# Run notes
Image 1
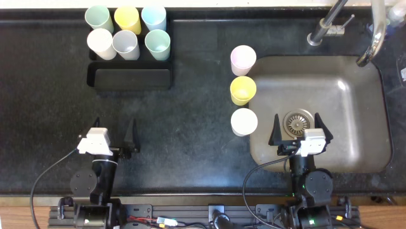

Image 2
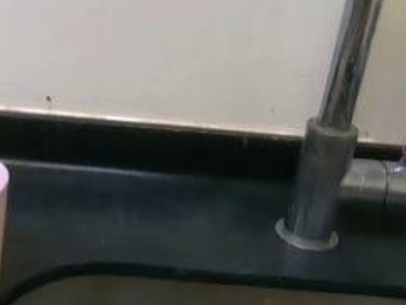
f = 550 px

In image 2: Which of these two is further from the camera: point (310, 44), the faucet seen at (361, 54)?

point (310, 44)

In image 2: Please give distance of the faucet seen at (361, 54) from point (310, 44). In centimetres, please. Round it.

9 cm

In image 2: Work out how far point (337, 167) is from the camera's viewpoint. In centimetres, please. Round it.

41 cm

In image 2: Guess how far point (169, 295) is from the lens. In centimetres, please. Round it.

38 cm

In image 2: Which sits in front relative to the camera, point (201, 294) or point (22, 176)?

point (201, 294)

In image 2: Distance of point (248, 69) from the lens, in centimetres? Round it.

48 cm

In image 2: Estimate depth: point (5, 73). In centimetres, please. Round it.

47 cm

